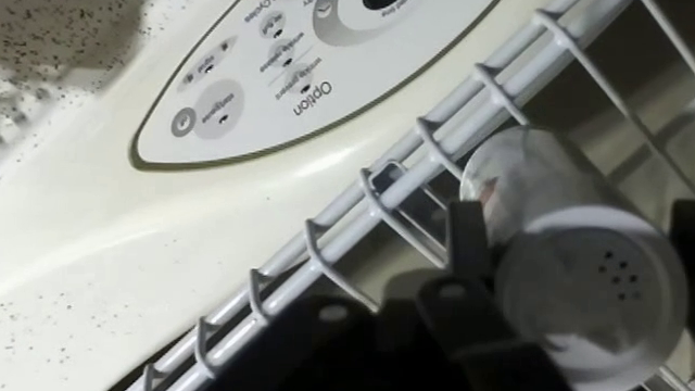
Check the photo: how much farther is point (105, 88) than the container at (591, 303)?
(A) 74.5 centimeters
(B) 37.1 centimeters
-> (B)
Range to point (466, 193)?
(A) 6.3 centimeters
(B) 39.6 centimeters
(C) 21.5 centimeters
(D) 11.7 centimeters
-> (C)
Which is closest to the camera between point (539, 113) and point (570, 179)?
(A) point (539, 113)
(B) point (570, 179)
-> (B)
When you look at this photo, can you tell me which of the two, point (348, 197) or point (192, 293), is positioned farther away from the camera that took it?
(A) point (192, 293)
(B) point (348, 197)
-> (A)
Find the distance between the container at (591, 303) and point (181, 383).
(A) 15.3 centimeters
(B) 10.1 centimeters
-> (A)
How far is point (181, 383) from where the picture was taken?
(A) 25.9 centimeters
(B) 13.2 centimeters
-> (A)
